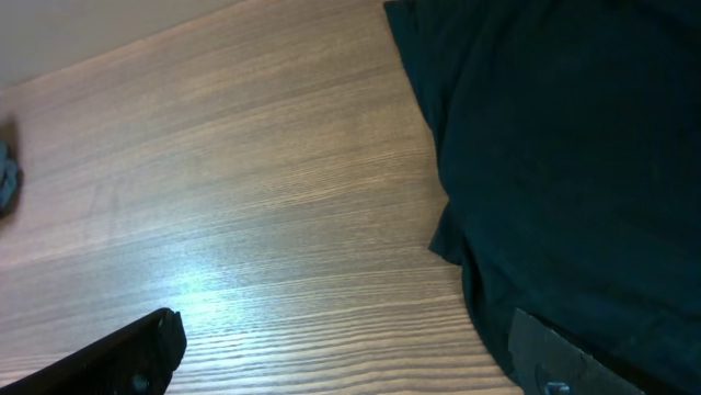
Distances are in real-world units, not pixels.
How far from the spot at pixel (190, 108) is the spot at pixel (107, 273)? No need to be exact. 24 centimetres
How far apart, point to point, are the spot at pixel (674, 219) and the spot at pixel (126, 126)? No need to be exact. 65 centimetres
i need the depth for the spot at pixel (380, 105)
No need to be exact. 41 centimetres
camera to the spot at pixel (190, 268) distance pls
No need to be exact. 40 centimetres
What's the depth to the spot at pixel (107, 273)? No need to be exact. 43 centimetres
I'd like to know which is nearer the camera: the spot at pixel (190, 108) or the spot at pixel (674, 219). the spot at pixel (674, 219)
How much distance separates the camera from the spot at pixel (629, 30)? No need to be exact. 34 centimetres
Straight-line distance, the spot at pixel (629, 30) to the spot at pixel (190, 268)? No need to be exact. 51 centimetres
